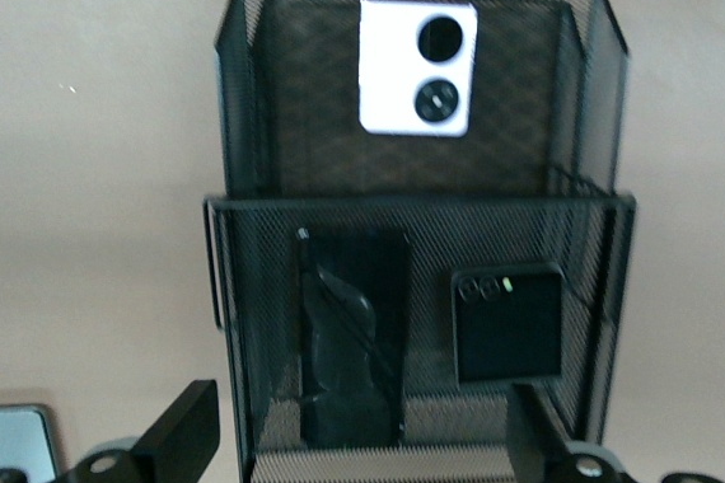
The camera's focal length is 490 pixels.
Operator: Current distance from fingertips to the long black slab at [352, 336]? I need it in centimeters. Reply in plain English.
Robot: Straight-line range from the fingertips to the long black slab at [352, 336]: 16.1 cm.
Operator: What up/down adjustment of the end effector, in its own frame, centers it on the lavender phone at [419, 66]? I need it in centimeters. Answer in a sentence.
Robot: The up/down move of the end effector in its own frame that lines it up with the lavender phone at [419, 66] is 13.9 cm up.
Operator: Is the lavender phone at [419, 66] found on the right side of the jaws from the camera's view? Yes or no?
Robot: yes
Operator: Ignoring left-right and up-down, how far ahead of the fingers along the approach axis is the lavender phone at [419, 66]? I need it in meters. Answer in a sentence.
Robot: The gripper's remaining advance to be level with the lavender phone at [419, 66] is 0.179 m.
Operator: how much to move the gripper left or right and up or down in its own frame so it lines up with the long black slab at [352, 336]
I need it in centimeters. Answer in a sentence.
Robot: The alignment correction needed for the long black slab at [352, 336] in the gripper's own frame is 1.9 cm to the left and 3.7 cm down.
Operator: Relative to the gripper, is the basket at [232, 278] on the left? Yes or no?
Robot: yes
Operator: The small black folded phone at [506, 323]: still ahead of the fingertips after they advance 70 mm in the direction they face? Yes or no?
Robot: yes
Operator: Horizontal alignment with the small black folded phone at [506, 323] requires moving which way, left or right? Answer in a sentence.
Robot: To grasp the small black folded phone at [506, 323], the jaws have to slide right.
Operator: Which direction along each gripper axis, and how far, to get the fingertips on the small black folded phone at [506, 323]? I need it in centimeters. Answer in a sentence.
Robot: In the end effector's own frame, reaching the small black folded phone at [506, 323] takes a move of 8.1 cm to the right, 2.7 cm down and 15.2 cm forward.
